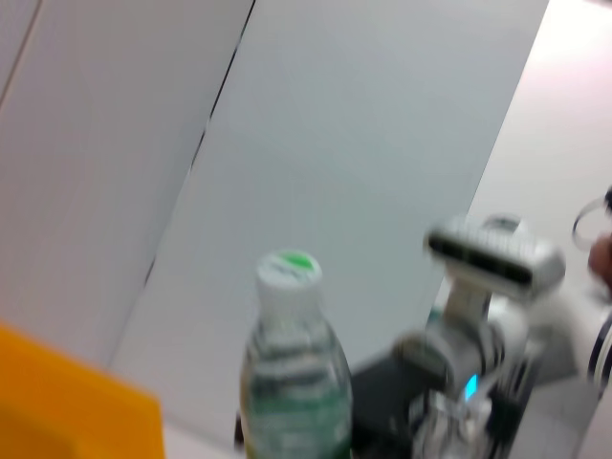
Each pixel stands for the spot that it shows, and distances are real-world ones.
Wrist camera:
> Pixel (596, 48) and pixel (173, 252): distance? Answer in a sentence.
The segment joining pixel (596, 48) and pixel (173, 252) has a length of 96.6in.
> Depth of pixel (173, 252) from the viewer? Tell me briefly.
The depth of pixel (173, 252) is 33.7in.
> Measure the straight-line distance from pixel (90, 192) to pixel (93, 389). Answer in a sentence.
A straight line from pixel (90, 192) to pixel (93, 389) would be 8.8in long.
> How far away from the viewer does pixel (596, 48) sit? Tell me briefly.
Pixel (596, 48) is at a depth of 102.5in.
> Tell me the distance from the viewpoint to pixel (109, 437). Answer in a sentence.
The distance from the camera to pixel (109, 437) comes out to 20.3in.
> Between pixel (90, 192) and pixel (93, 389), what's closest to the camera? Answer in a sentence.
Looking at pixel (90, 192) and pixel (93, 389), the camera sits closer to pixel (93, 389).
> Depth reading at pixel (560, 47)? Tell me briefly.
The camera depth at pixel (560, 47) is 103.1in.
